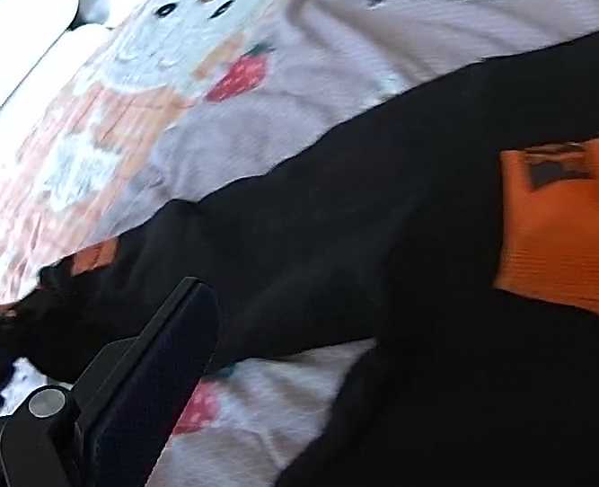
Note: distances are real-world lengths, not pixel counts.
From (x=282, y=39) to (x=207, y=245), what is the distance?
0.197 metres

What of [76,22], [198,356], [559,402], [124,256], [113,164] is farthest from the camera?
[76,22]

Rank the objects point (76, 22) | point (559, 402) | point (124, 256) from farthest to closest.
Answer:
point (76, 22) > point (124, 256) > point (559, 402)

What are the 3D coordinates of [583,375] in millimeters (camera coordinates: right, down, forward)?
(102, 54, 183)

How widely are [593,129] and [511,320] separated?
0.107 meters

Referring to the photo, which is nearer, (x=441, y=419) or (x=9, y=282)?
(x=441, y=419)

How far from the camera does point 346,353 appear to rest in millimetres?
252

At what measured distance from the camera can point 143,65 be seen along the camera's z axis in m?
0.580

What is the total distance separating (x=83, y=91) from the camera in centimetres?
64.0

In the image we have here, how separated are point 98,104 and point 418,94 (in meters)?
0.403

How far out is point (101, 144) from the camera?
52.0 centimetres

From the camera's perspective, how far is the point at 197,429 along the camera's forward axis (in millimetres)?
266

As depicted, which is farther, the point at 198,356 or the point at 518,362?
the point at 518,362

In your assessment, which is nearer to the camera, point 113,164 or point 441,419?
point 441,419

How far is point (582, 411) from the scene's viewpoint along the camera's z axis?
177 millimetres

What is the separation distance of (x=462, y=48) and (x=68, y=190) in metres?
0.387

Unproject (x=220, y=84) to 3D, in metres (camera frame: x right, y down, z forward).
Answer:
(-0.068, -0.126, 0.435)

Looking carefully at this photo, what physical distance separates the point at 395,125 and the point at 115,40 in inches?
20.81

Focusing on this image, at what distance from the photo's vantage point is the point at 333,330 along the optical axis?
0.251 m

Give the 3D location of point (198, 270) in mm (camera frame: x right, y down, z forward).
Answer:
(-61, 17, 326)

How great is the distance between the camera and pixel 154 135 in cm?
47.1

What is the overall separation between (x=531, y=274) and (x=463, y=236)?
1.52 inches

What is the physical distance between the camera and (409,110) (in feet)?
1.011
